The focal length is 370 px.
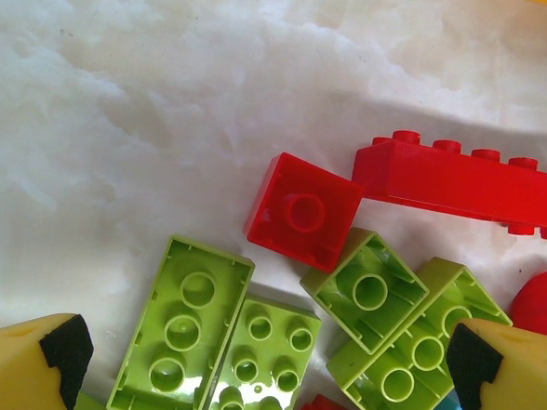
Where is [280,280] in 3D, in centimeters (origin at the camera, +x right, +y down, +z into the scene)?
(0.3, 3.0, 14.7)

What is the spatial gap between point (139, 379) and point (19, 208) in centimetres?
7.5

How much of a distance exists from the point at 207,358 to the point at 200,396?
13 mm

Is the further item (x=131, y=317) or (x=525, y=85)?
(x=525, y=85)

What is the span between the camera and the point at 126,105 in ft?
0.440

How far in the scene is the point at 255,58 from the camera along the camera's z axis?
142mm

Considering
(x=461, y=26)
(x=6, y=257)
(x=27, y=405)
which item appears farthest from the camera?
(x=461, y=26)

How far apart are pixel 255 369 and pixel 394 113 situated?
0.115 meters

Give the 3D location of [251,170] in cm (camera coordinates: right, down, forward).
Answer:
(-0.9, -1.3, 14.3)

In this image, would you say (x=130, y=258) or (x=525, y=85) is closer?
(x=130, y=258)

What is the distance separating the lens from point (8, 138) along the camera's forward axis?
0.418 ft

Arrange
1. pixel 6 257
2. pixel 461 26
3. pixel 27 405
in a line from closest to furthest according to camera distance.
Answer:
1. pixel 27 405
2. pixel 6 257
3. pixel 461 26

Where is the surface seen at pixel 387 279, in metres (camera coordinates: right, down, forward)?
(0.044, 0.028, 0.141)

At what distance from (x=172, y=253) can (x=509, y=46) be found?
16.8 centimetres

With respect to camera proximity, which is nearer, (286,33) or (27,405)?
(27,405)

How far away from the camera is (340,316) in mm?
134

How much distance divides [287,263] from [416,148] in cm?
6.4

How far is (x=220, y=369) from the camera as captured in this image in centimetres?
13.3

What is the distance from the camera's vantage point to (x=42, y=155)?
0.129 m

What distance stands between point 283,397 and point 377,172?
0.090 metres

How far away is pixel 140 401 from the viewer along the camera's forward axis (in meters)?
0.129

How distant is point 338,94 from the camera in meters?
0.148

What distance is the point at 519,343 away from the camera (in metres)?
0.077
